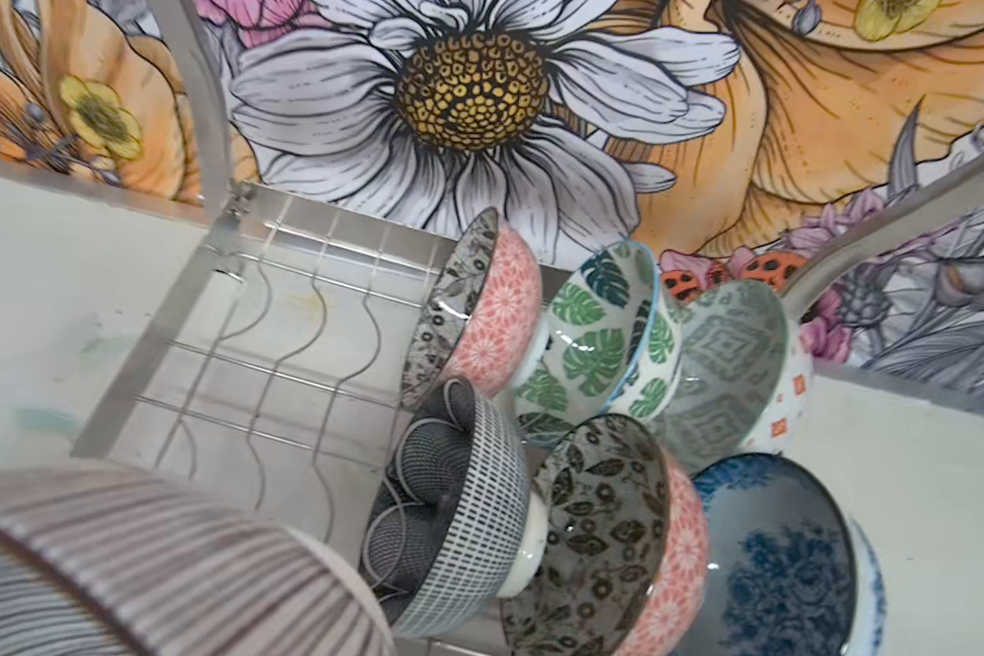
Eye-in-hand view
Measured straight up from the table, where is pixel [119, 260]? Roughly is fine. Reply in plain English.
Measured up from the table, pixel [119, 260] is at 0 cm.

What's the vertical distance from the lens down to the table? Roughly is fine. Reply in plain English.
The lens's height over the table is 31 cm.

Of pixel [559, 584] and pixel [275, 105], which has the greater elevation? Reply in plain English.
The one that's higher is pixel [275, 105].

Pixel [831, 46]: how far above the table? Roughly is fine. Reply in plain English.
Measured up from the table, pixel [831, 46] is at 20 cm.

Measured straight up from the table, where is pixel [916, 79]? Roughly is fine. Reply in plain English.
Pixel [916, 79] is 20 cm above the table.

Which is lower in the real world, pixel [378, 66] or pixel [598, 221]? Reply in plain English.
Of pixel [378, 66] and pixel [598, 221], pixel [598, 221] is lower.

